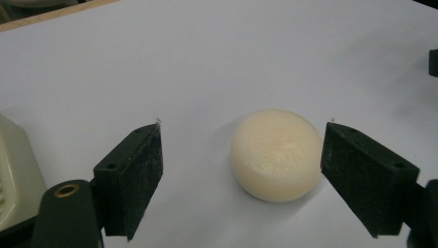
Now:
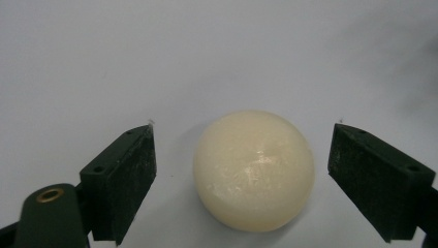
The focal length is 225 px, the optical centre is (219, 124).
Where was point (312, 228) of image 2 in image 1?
[323, 203]
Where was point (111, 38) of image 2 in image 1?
[151, 52]
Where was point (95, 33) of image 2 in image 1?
[138, 48]
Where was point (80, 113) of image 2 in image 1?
[131, 111]
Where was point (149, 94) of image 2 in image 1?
[186, 98]
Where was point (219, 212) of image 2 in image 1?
[254, 181]
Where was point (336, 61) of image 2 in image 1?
[340, 74]
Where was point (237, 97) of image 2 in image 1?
[259, 102]
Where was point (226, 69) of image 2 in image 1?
[249, 79]
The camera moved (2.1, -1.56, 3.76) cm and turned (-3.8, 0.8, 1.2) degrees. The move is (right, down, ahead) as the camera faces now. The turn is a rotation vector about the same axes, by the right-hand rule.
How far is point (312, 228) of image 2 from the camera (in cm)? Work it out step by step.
In image 1: (323, 203)
Lens distortion: small
Without the rotation = (323, 203) rotated by (3.8, -0.8, -1.2) degrees = (319, 184)
Shift in y = 184 - 228 = -44 px
Pixels from centre = 184 - 124 = 60 px
Depth = (focal length × move down - pixels from centre × move ahead) / shift = (225 × (-1.56) - 60 × 3.76) / (-44) = (-351 - 225.6) / (-44) = -576.6 / (-44) = 13.1 cm
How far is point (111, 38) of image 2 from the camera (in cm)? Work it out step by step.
In image 1: (151, 52)
Lens distortion: small
Without the rotation = (151, 52) rotated by (3.8, -0.8, -1.2) degrees = (144, 36)
Shift in x = 144 - 111 = 33 px
Pixels from centre = 144 - 219 = -75 px
Depth = (focal length × move right - pixels from centre × move ahead) / shift = (225 × 2.1 - (-75) × 3.76) / 33 = (472.5 - (-282)) / 33 = 754.5 / 33 = 22.9 cm
